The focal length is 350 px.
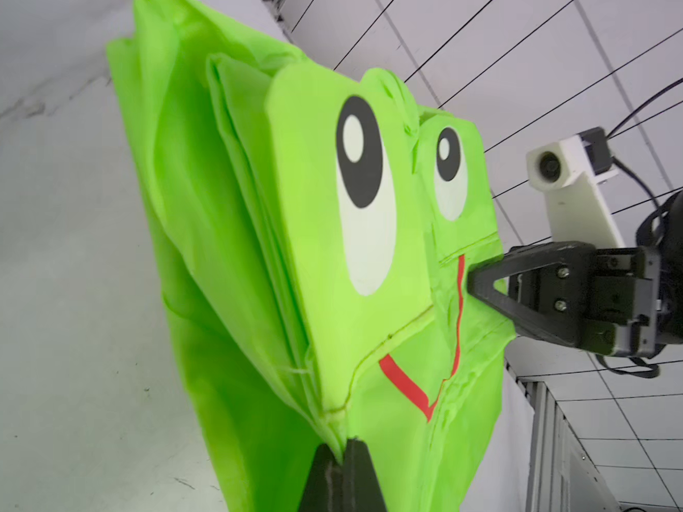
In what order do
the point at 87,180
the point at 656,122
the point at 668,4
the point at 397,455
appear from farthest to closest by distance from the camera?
the point at 656,122 → the point at 668,4 → the point at 87,180 → the point at 397,455

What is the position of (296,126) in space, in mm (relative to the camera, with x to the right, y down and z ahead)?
(-12, -32, 91)

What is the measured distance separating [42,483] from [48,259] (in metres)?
0.114

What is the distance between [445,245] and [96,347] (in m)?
0.216

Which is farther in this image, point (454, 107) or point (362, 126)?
point (454, 107)

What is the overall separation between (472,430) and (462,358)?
0.035m

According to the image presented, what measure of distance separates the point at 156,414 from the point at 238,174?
0.639 ft

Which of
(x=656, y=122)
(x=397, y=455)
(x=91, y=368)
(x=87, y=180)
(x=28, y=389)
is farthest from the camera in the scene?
(x=656, y=122)

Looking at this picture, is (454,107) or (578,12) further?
(454,107)

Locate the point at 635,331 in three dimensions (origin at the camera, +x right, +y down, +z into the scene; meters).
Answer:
(0.171, 0.041, 0.209)

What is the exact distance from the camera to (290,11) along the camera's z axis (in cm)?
50.7

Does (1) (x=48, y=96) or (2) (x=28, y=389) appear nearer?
(2) (x=28, y=389)

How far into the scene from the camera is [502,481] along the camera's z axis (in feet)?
1.480

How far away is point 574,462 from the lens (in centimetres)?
59.3

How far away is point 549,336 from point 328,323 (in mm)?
193

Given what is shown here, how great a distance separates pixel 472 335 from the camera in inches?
8.26

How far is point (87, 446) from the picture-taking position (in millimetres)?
188

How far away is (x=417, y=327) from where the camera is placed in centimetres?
14.9

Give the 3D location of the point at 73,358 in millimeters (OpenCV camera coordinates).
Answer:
(-156, 56, 196)

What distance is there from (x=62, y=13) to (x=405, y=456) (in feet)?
1.185

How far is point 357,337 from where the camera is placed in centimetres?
10.5

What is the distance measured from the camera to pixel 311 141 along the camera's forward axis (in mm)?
96

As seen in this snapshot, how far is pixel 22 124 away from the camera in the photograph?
0.217 metres
